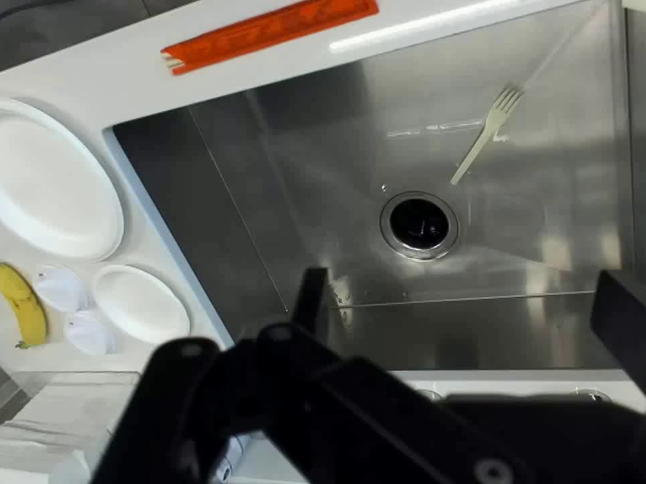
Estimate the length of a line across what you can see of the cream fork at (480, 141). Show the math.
Actual size ≈ 15.4 cm
Edge pixels: (454, 184), (515, 86)
Size in pixels = sqrt((515 - 454)^2 + (184 - 86)^2) = 115 px
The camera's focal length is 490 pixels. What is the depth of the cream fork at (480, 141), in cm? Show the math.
Depth = focal length * actual size / size in pixels = 490 * 15.4 / 115 = 65.6 cm
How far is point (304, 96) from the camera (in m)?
0.679
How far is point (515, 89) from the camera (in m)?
0.584
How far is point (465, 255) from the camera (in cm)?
75.8
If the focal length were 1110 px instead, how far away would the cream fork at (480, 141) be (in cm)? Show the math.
Depth = focal length * actual size / size in pixels = 1110 * 15.4 / 115 = 148.6 cm
